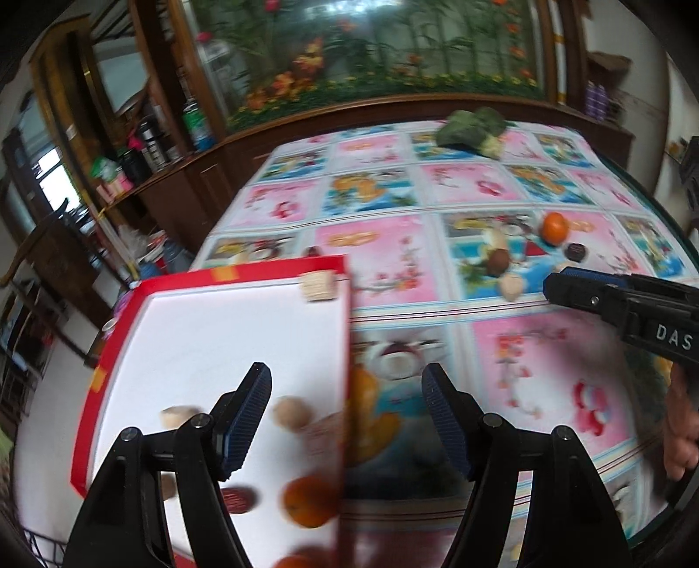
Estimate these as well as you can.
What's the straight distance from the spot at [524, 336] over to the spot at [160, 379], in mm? 317
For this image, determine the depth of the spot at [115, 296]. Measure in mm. 1701
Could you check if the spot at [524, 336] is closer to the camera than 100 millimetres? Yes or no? no
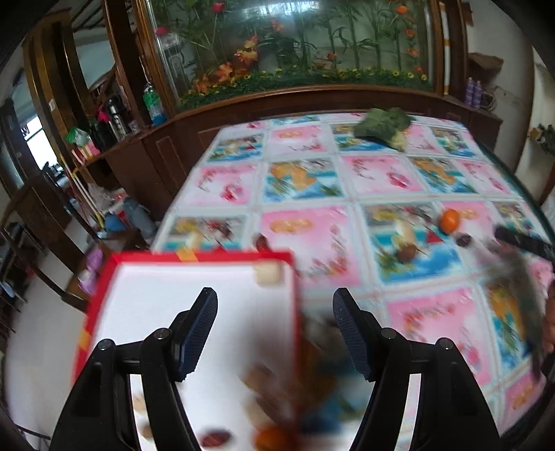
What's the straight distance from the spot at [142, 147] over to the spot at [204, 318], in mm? 1441
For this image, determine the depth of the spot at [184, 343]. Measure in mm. 69
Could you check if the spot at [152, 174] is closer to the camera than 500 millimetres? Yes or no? no
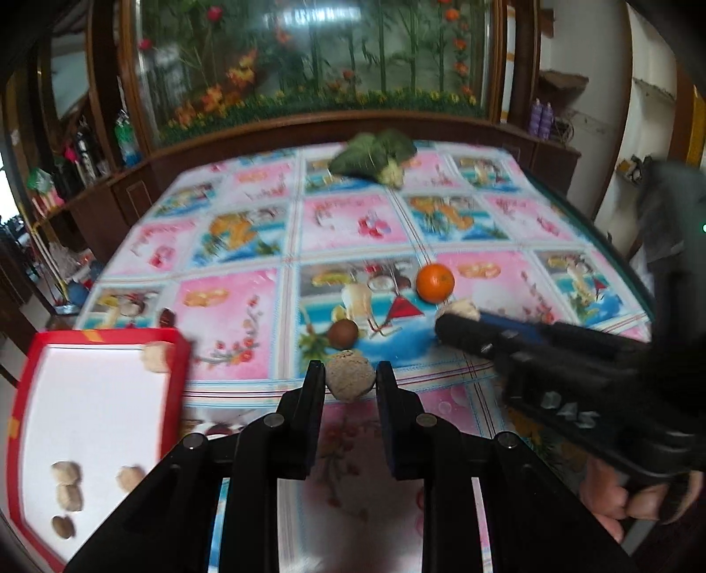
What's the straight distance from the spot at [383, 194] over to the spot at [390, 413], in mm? 367
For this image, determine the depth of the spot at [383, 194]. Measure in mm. 391
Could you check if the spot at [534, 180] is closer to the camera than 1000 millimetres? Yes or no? yes
